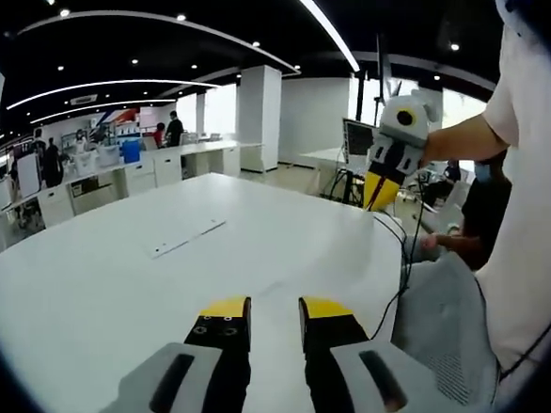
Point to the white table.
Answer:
(112, 297)

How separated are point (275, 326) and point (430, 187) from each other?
12.314 feet

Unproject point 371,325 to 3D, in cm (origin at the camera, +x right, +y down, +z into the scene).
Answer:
(18.5, 23.0, 29.9)

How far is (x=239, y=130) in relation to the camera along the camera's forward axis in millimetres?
4522

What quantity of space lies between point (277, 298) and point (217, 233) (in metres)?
0.310

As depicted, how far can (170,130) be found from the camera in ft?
12.030

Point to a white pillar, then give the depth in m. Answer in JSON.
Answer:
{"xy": [259, 120], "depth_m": 4.153}

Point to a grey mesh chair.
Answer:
(439,326)

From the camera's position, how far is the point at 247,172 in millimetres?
4519

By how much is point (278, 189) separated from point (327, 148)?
3954mm

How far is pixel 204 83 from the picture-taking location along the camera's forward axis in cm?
479.9

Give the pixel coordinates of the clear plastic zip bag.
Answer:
[186, 237]

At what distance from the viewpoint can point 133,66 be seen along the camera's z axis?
2.734 m

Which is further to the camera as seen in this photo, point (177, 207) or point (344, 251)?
point (177, 207)

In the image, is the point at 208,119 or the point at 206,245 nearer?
the point at 206,245

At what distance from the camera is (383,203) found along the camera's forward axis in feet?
0.691

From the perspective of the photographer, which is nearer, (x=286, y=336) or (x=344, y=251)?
(x=286, y=336)

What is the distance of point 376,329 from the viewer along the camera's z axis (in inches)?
11.38

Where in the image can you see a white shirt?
(534,243)

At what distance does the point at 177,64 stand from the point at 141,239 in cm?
484.0

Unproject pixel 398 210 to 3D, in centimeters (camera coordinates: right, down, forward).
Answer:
(194.2, 6.5, 272.0)

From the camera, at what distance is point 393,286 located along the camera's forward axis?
394 millimetres
